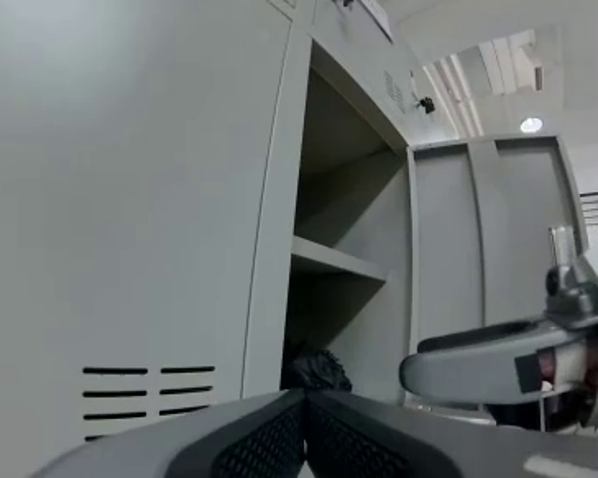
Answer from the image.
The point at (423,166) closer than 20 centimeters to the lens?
No
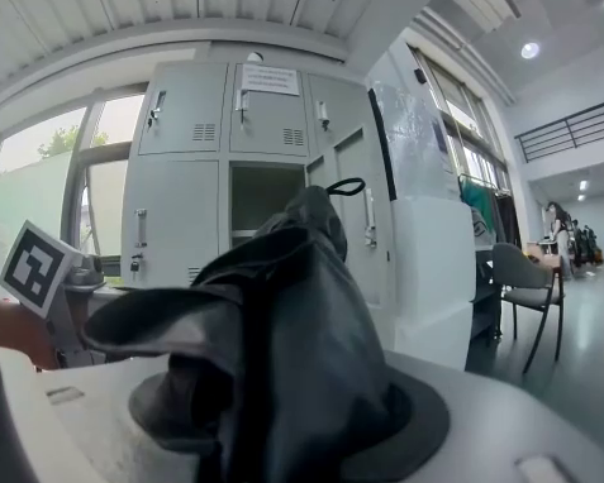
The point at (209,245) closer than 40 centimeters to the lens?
No
